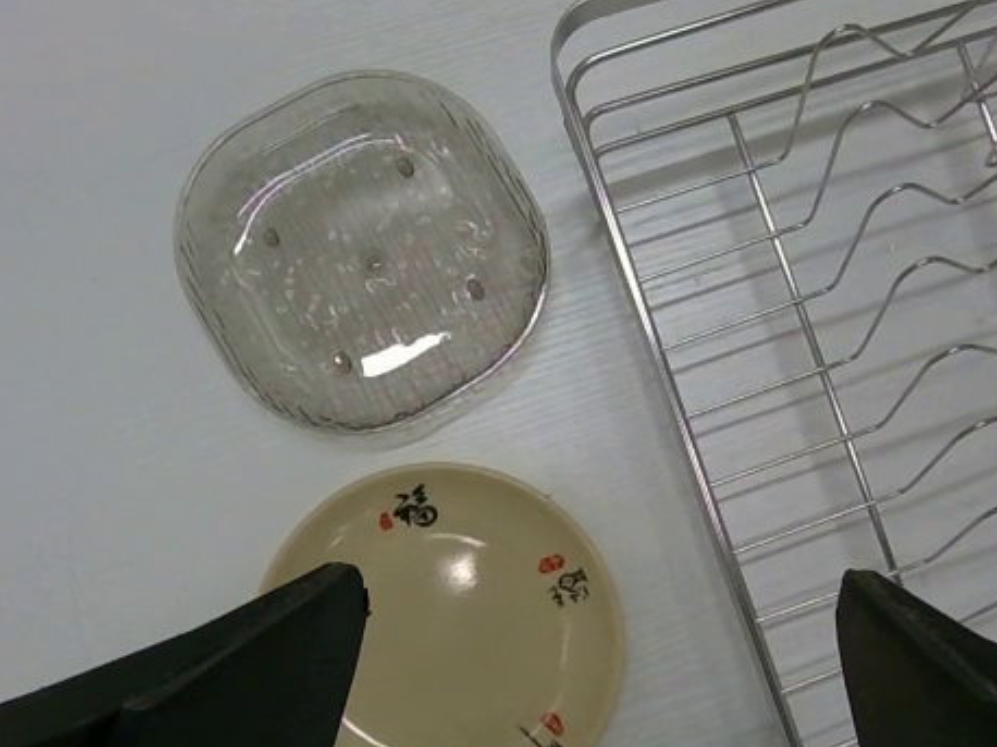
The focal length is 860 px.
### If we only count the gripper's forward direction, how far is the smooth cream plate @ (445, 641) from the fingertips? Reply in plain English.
Along where the gripper points, the separation between its tips and the smooth cream plate @ (445, 641) is 9.8 centimeters.

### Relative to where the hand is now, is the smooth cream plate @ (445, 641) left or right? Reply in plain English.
With the gripper as reference, the smooth cream plate @ (445, 641) sits to the left.

